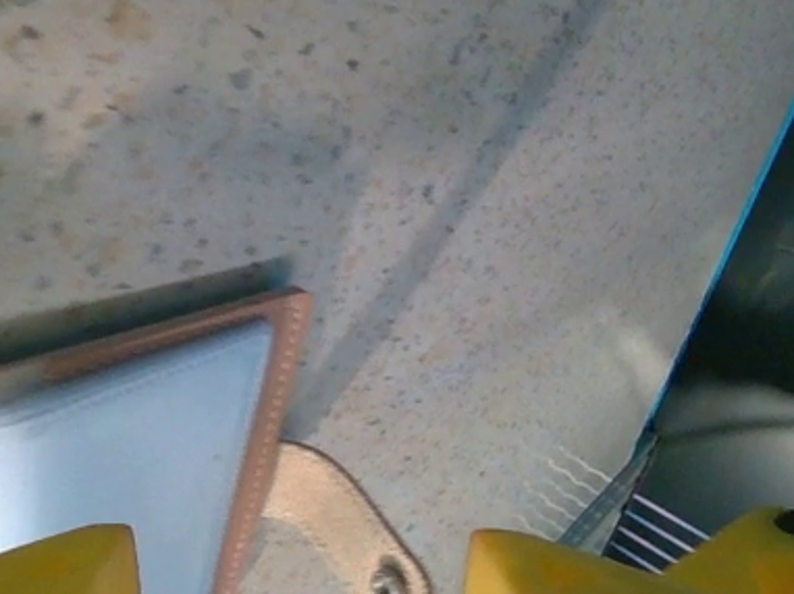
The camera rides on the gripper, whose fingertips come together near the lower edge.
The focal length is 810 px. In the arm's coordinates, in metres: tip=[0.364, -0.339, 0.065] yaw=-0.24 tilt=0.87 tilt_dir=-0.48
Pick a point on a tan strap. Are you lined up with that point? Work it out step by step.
Tan strap: pixel (319, 501)
Going straight down, the gripper lands at: (73, 389)
Gap right in the image ≈ 0.047 m
Gap up in the image ≈ -0.067 m
Image right, in the arm's axes = (cos(yaw), sin(yaw)) = (cos(-0.24), sin(-0.24)) = (0.971, -0.238)
Image up, in the arm's axes = (-sin(yaw), cos(yaw)) = (0.238, 0.971)
Move = gap right × image right + gap up × image up = 0.047 × (0.971, -0.238) + (-0.067) × (0.238, 0.971) = (0.030, -0.076) m
Goal = tip + move = (0.364, -0.339) + (0.030, -0.076) = (0.394, -0.415) m
Distance to move = √(0.030² + (-0.076)²) = 0.082 m
Lined up (within 0.02 m)? 0.082 ≥ 0.02, so no
